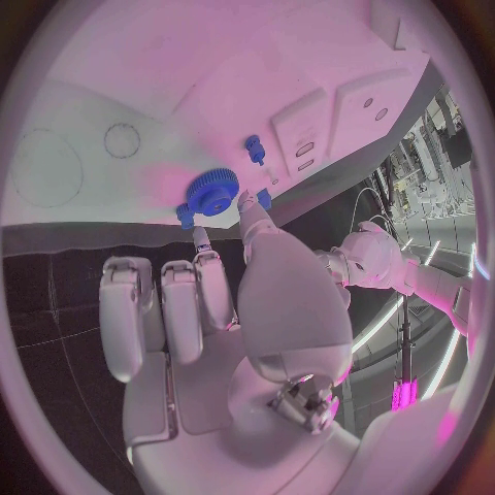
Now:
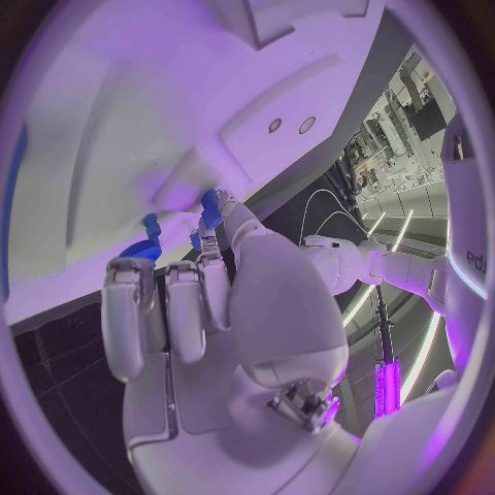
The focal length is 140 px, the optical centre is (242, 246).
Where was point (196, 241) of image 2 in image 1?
[267, 199]
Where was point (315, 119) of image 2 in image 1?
[387, 111]
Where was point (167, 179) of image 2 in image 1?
[295, 103]
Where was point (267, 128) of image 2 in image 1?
[364, 102]
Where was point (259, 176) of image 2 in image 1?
[335, 150]
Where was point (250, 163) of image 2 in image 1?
[340, 129]
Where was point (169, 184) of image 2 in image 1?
[295, 107]
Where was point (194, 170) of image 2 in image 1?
[314, 108]
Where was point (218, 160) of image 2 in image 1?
[327, 112]
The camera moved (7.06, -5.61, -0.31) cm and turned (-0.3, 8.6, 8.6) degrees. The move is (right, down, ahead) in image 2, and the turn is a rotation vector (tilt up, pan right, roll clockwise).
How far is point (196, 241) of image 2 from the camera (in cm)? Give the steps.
Match in image 1: (267, 199)
Lens distortion: too large to triangulate
Depth by eye ≈ 21.4 cm
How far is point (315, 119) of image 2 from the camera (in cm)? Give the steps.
Match in image 1: (387, 111)
Lens distortion: too large to triangulate
Depth by eye ≈ 11.6 cm
